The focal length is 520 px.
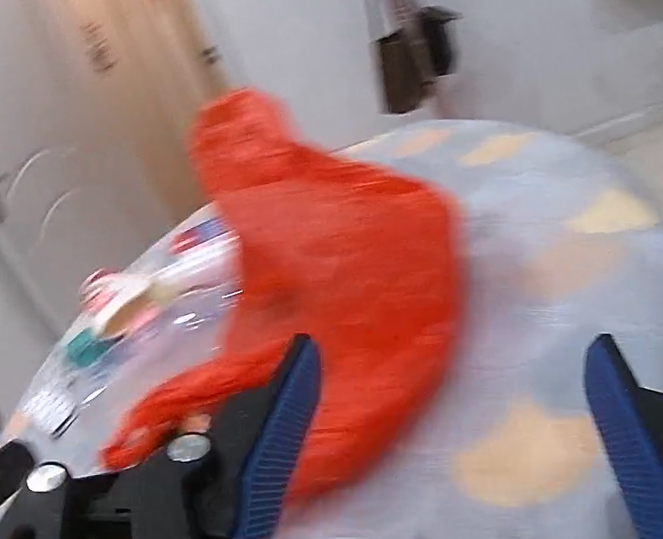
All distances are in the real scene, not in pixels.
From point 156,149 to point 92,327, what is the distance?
9.481 feet

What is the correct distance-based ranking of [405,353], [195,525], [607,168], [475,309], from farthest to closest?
[607,168] → [475,309] → [405,353] → [195,525]

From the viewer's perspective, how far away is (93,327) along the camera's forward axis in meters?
0.406

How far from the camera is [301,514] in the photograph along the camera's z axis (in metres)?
0.193

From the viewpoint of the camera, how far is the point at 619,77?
159.1 cm

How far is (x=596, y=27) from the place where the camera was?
151.4 cm

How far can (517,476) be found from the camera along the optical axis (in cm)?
15.8

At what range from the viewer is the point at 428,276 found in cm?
21.4

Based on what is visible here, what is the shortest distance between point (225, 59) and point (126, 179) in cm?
82.1

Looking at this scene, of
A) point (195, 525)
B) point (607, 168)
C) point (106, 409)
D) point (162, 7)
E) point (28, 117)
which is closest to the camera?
point (195, 525)

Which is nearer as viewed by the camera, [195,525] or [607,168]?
[195,525]

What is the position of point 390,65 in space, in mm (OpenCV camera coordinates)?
(160, -604, 1453)

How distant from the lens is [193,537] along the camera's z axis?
0.209 feet

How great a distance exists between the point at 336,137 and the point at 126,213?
3.397 feet

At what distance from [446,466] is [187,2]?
3.520 m

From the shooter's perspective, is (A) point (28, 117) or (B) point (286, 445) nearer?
(B) point (286, 445)

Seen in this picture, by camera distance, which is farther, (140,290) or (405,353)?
(140,290)

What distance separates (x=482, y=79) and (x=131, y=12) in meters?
2.380

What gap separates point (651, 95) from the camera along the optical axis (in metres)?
1.600

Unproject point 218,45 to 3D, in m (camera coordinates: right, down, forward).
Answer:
(-0.453, -0.799, 1.769)

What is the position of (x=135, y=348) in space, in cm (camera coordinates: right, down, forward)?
(-16.0, 6.4, 39.3)

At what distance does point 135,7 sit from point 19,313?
2197mm

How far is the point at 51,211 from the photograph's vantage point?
1.719 metres
